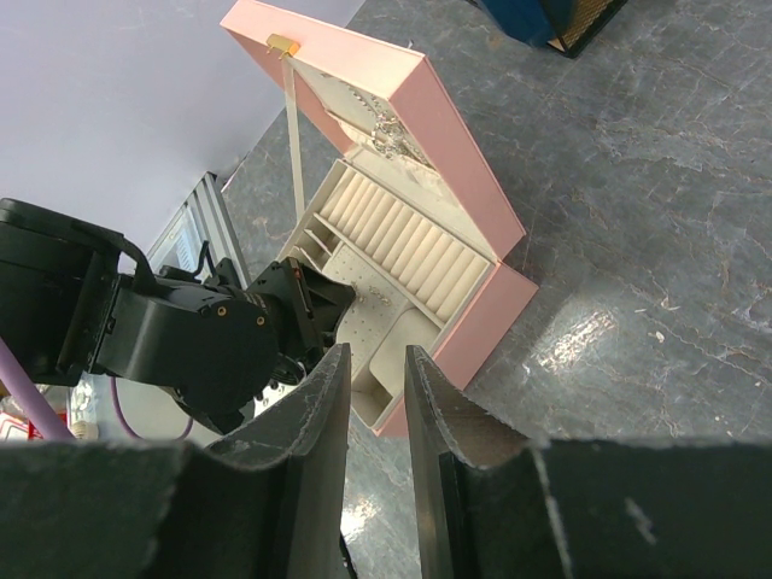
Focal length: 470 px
Prompt: Which is it in the photo: is the box @ column 411, row 222 to the left or to the right of the gold clasp @ column 287, row 47?
A: right
B: left
Response: A

Prompt: Seen from the camera, does the box @ column 411, row 222 appear farther or closer than the gold clasp @ column 287, row 47?
A: farther
B: closer
Response: A

Prompt: Given the gold clasp @ column 287, row 47, is the box @ column 411, row 222 down or up from it in the picture?
A: up
B: down
Response: B

